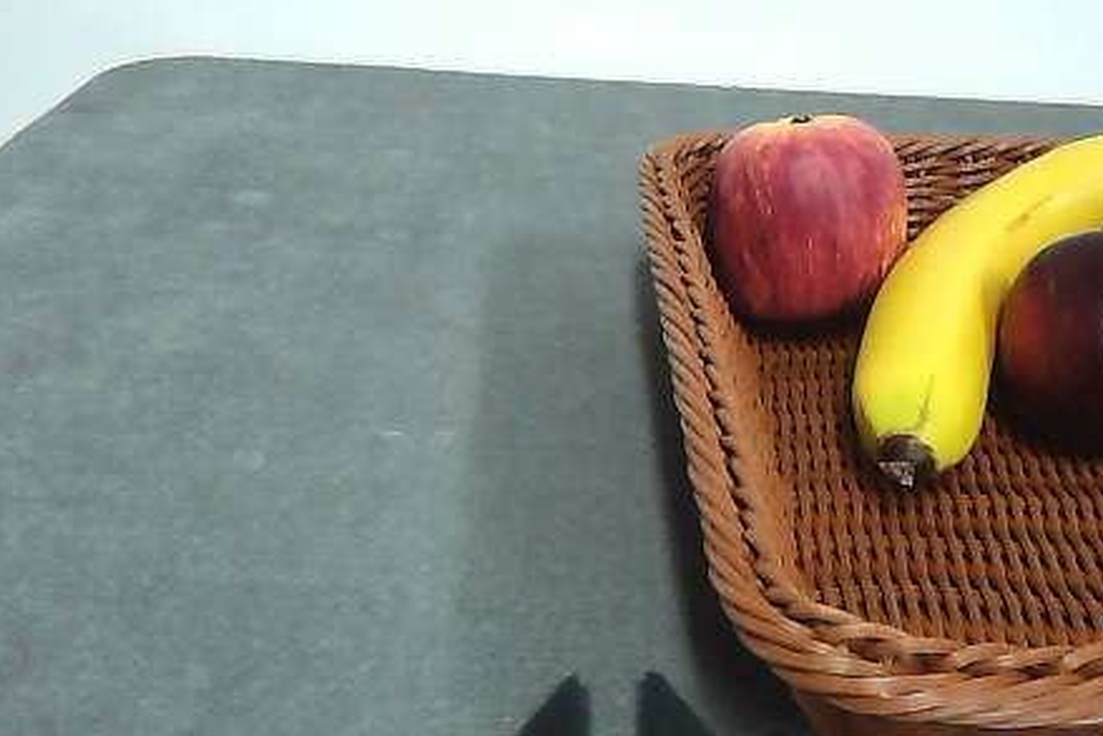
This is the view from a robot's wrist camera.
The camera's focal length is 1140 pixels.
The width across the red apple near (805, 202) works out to 66 mm.
